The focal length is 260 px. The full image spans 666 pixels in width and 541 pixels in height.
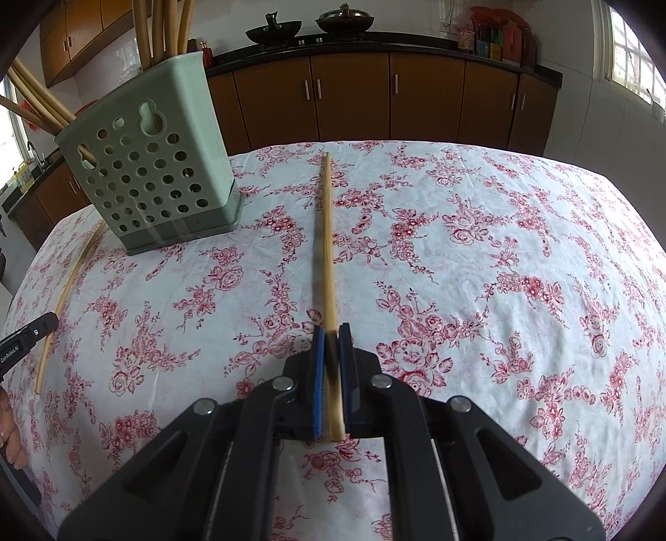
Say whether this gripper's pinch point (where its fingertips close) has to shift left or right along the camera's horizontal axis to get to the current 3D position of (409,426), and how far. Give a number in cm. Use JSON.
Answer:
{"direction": "right", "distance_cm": 1.9}

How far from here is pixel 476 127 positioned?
43.28 inches

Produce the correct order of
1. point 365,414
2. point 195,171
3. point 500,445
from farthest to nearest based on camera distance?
point 195,171, point 365,414, point 500,445

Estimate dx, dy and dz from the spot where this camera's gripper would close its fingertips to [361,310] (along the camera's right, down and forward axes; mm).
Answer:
(15, -15, 8)

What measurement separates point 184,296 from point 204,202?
7.2cm

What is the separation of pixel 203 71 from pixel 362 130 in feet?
4.019

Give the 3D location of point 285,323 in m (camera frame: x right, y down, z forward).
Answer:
(-0.025, 0.028, 0.136)

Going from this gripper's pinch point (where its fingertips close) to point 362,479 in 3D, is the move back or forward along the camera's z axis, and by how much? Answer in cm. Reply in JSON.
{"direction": "back", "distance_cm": 4.7}

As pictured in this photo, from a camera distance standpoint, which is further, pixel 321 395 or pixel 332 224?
pixel 332 224

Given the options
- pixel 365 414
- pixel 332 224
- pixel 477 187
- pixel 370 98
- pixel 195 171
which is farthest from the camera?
pixel 370 98

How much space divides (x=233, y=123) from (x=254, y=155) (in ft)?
3.599

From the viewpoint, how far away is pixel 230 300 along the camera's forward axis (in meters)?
0.147

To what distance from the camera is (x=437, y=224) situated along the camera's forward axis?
0.585 feet

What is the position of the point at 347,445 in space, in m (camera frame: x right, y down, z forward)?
(0.007, 0.076, 0.093)

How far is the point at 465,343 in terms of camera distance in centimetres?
11.8

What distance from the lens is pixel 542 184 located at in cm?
22.0

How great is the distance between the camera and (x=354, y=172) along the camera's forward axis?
0.233 meters

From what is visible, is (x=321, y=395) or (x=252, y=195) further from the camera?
(x=252, y=195)

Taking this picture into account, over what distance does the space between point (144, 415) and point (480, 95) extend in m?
1.602

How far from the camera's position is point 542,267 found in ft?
0.473

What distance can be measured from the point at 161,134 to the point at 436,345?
0.205 meters

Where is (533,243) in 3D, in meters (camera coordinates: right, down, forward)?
(0.165, -0.023, 0.160)

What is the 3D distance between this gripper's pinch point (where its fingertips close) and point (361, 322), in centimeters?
1.8

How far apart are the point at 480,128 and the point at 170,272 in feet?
5.146

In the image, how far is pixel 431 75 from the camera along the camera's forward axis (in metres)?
0.905

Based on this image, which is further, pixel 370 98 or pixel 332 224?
pixel 370 98

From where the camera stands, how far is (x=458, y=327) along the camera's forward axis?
124mm
